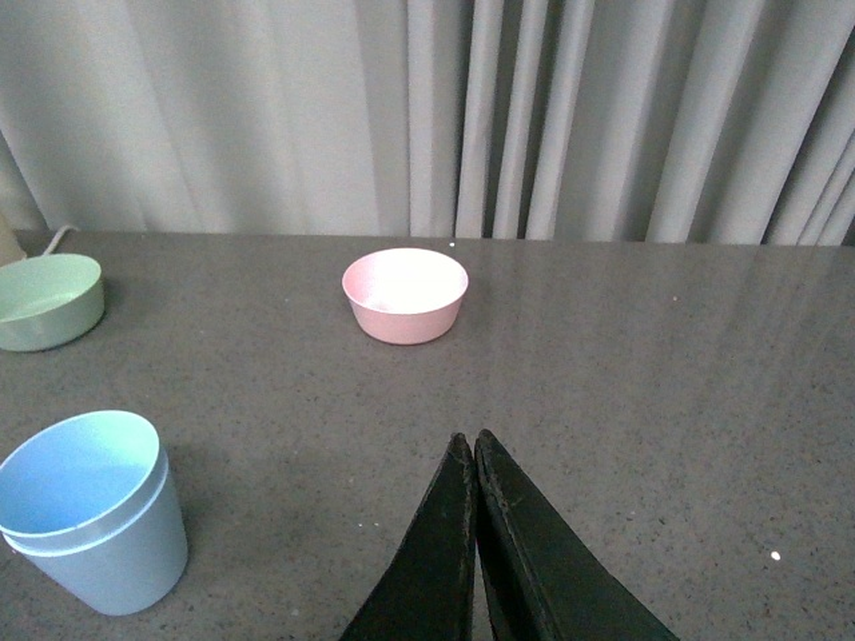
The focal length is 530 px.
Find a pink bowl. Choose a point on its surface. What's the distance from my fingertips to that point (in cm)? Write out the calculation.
Where the fingertips would meet: at (469, 446), depth ≈ 10.0 cm
Pink bowl: at (405, 293), depth ≈ 56.4 cm
Forward = object depth - fingertip depth = 56.4 - 10.0 = 46.4 cm
Right of the fingertips ≈ -3.2 cm
Down from the fingertips ≈ -5.8 cm
Total distance = √(forward² + right² + down²) = √(46.4² + (-3.2)² + (-5.8)²) = 46.9 cm
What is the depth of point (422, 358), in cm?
48.4
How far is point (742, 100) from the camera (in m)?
0.577
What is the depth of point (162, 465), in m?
0.276
